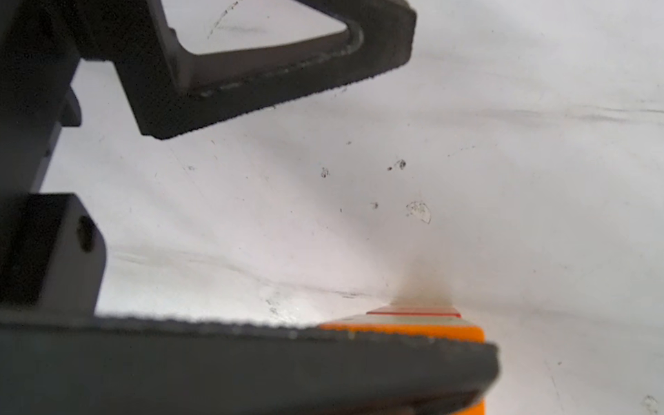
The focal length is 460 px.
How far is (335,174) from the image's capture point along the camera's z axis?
240 millimetres

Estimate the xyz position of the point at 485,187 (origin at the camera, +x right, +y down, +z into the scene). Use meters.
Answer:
(0.077, -0.009, 0.223)

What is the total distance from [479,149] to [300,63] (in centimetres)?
13.3

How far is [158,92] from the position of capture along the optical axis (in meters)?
0.125

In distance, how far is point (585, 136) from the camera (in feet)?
0.712

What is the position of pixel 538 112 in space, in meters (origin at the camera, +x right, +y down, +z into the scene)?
(0.103, -0.044, 0.224)

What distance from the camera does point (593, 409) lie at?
0.639ft

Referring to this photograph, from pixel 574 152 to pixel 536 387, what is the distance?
108mm

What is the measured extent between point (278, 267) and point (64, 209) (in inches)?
5.75

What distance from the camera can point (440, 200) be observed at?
226 mm

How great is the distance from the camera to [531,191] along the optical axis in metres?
0.218

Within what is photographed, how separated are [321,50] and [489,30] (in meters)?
0.150

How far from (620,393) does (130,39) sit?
22.7cm

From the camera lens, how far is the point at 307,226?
0.784 ft

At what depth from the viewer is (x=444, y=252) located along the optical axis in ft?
0.728

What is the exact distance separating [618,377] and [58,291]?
0.219 m

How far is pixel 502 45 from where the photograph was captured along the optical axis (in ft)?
0.766

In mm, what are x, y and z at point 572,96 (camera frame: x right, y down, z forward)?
(120, -51, 222)
